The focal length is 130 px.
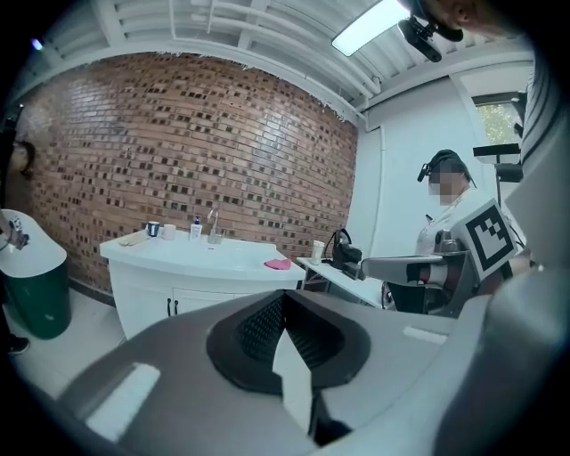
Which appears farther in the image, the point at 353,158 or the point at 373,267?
the point at 353,158

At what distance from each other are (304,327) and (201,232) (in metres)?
1.037

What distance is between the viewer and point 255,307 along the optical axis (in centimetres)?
7.5

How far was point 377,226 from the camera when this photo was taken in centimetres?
118.5

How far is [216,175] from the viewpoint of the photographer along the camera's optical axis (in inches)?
35.35

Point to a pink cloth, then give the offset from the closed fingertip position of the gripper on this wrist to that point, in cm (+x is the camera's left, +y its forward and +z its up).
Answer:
[278, 264], offset (5.0, 65.9, -17.0)

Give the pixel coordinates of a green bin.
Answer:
[36, 298]

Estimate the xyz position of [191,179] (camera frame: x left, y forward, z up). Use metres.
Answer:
(0.671, 0.823, 0.342)

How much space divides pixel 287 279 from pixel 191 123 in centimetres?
128.3

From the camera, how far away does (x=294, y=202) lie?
47.57 inches

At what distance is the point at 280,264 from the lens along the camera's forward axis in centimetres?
79.6

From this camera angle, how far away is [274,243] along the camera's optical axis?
117.4 cm

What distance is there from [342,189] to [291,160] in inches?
27.90

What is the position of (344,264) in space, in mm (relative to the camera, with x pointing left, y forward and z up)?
(-445, 951, -288)

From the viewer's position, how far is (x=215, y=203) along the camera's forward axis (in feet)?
3.019

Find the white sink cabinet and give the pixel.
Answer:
(152,286)

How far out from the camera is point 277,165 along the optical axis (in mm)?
1095

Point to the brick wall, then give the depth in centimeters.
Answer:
(179, 152), 74.9 centimeters

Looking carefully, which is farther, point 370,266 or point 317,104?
point 317,104

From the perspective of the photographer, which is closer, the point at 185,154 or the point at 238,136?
the point at 185,154

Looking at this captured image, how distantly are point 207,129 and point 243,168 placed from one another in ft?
1.397
